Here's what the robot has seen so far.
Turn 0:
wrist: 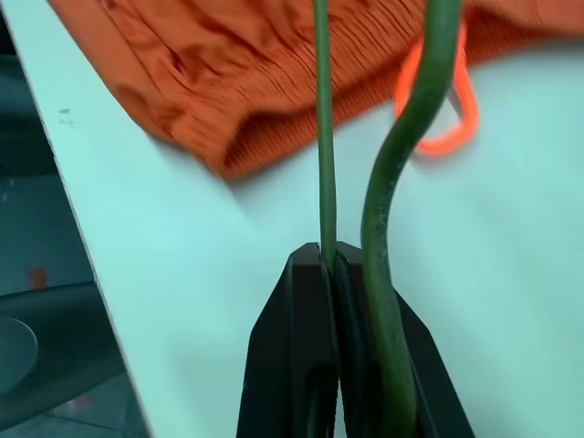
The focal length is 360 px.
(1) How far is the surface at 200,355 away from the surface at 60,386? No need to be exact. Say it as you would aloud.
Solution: twenty-three centimetres
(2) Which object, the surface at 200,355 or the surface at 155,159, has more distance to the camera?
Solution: the surface at 155,159
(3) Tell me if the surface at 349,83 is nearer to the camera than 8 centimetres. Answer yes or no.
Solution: no
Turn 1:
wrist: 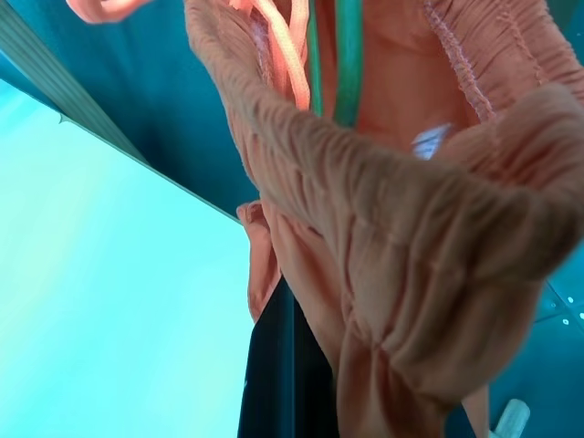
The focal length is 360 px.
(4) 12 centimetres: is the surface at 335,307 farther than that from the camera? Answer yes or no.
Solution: no
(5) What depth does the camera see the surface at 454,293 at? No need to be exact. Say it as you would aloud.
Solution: six centimetres
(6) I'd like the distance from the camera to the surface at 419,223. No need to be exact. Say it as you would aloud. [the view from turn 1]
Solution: seven centimetres
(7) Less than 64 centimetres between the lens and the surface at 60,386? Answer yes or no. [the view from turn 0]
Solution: yes
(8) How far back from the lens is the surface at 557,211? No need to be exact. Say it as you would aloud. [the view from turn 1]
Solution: six centimetres
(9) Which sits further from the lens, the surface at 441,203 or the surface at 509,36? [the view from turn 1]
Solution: the surface at 509,36
